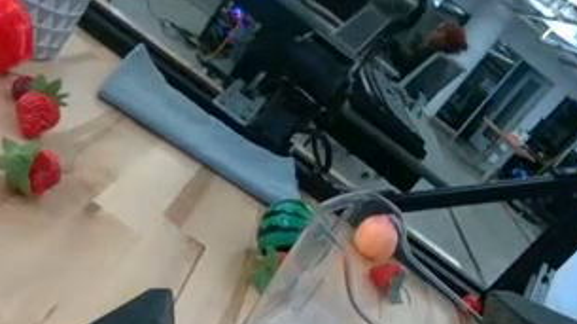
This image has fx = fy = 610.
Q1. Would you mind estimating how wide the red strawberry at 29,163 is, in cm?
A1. approximately 3.2 cm

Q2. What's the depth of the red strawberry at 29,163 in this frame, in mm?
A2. approximately 330 mm

